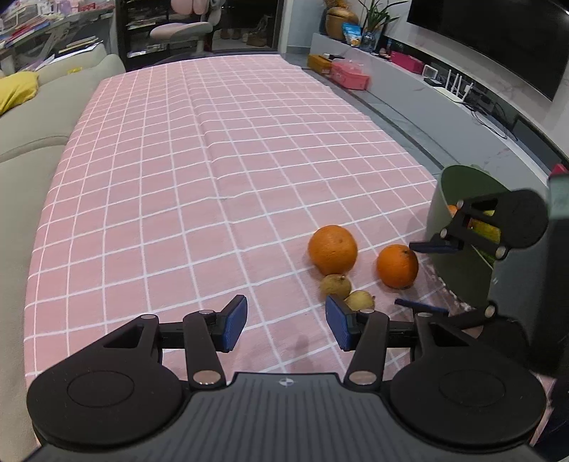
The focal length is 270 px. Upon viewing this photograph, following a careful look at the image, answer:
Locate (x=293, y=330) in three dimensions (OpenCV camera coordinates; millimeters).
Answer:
(7, 79, 213)

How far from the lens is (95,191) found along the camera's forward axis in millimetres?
284

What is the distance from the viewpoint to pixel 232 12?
2.512 meters

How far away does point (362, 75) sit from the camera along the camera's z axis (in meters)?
1.695

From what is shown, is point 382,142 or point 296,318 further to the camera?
point 382,142

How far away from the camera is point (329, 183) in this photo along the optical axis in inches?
13.39

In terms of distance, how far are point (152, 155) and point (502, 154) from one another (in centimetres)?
152.5

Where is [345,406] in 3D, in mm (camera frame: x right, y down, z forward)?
(13, 38, 48)

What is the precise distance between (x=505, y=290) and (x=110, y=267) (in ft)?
1.082

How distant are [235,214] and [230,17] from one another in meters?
3.829

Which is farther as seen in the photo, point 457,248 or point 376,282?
point 376,282

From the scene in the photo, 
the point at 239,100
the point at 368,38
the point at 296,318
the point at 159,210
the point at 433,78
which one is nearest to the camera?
the point at 296,318

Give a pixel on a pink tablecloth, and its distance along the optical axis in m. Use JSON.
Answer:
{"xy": [213, 170], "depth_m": 0.330}

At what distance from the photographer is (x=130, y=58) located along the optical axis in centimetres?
169.0

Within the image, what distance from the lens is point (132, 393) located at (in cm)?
4.7

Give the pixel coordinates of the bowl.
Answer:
(457,195)

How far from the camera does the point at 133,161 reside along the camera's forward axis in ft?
1.076

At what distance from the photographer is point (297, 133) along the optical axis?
415 mm

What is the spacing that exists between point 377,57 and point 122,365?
2.260 metres
